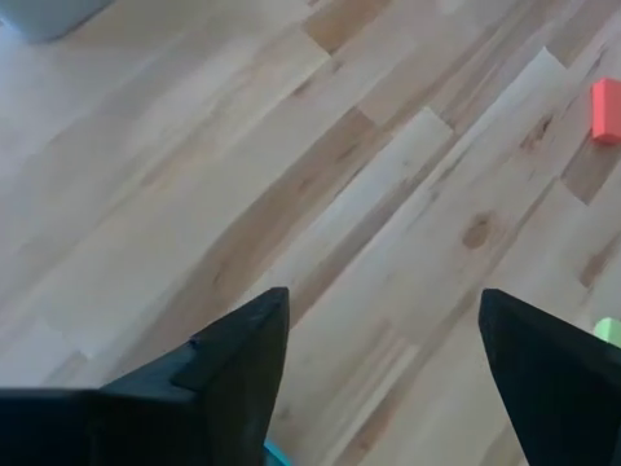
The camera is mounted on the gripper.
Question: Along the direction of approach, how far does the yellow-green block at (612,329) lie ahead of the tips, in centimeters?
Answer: 21.1 centimeters

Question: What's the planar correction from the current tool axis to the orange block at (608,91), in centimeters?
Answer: right: 23.7 centimeters, up: 5.1 centimeters

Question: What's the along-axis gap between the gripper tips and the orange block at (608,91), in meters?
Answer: 0.335 meters

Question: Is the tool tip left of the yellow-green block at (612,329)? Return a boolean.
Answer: true

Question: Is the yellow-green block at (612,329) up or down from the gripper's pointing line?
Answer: down

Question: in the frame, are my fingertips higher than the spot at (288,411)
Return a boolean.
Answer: true

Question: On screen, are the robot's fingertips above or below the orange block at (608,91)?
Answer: below

